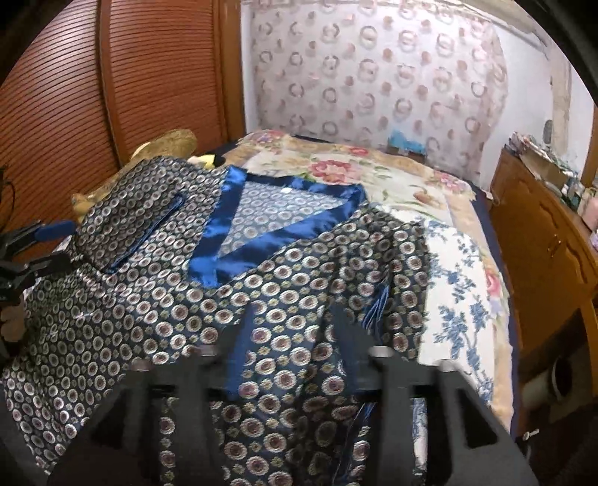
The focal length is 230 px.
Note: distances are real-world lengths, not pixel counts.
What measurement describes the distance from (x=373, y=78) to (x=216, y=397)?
2.111m

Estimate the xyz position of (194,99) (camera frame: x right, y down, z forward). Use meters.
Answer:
(-0.535, -0.808, 0.976)

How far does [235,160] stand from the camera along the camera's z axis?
108.3 centimetres

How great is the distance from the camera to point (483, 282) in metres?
0.215

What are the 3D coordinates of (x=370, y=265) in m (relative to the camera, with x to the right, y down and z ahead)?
(0.080, 0.018, 0.230)

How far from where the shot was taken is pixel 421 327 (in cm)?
16.6

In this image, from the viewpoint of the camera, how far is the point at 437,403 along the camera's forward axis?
5.2 centimetres

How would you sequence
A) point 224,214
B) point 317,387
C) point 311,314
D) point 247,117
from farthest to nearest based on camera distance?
point 247,117 → point 224,214 → point 311,314 → point 317,387

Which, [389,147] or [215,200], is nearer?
[215,200]

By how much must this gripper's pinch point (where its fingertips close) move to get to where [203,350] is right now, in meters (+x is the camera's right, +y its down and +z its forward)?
(-0.035, 0.003, -0.052)

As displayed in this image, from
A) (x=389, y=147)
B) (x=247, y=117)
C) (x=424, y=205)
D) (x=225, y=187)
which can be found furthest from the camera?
(x=247, y=117)

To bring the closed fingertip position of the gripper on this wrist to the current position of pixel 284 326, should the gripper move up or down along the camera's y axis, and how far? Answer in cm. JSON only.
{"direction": "down", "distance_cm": 3.0}

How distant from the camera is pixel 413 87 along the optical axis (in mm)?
1335

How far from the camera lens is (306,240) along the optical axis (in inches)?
10.36

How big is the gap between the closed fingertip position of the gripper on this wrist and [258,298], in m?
0.088

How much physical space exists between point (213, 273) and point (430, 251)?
0.263 metres

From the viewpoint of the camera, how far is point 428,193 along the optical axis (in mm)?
939

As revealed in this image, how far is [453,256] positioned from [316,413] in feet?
0.825

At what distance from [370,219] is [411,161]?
3.786 ft

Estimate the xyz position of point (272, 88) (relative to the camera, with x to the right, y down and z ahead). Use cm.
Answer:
(-19.8, -153.7, 183.4)

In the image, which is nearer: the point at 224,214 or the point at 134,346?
the point at 134,346

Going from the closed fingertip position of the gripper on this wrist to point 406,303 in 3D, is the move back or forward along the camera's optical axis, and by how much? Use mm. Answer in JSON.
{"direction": "forward", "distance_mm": 52}

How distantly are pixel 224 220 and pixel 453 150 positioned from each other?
2005mm

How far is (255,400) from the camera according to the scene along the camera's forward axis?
140 mm

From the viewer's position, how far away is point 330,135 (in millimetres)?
1927

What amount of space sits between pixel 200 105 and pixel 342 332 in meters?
1.368

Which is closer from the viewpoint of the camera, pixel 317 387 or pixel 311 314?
pixel 317 387
